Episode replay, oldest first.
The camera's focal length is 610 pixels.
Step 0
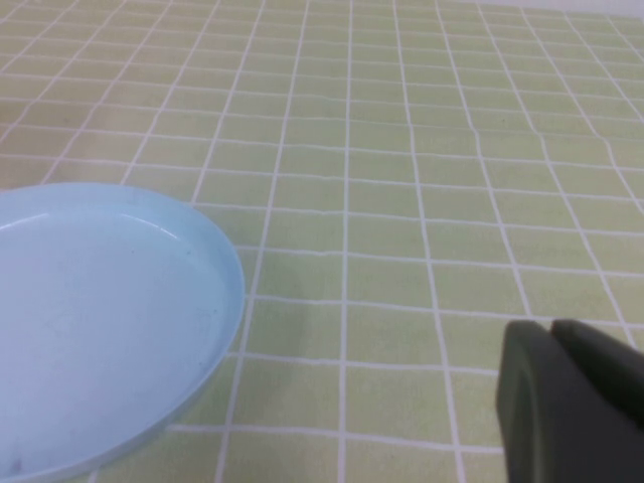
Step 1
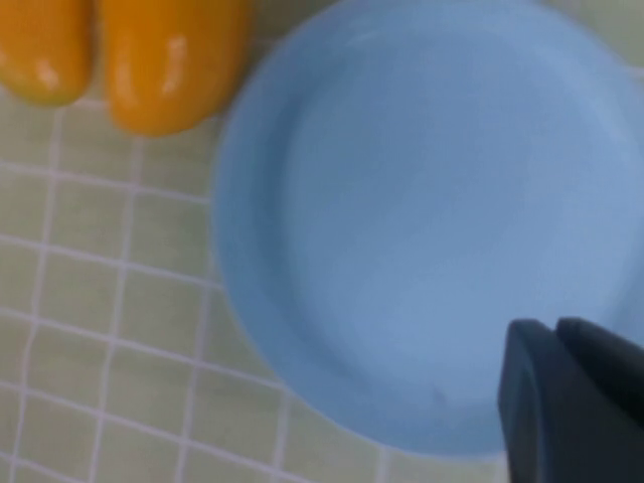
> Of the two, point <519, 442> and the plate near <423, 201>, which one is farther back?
Probably the plate near <423, 201>.
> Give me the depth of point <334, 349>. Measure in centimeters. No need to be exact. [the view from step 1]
That's 29 centimetres.
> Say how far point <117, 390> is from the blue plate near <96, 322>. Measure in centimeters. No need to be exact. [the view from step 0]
Roughly 5 centimetres in a straight line.
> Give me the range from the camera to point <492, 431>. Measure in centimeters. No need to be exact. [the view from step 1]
Looks like 26 centimetres.
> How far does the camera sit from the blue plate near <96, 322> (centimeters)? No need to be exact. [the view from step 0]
32 centimetres or so.
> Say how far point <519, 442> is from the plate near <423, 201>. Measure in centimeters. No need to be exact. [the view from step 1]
18 centimetres
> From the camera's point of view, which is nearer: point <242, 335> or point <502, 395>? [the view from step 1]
It looks like point <502, 395> is nearer.
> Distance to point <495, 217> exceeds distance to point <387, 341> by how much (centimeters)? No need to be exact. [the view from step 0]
Just about 9 centimetres.
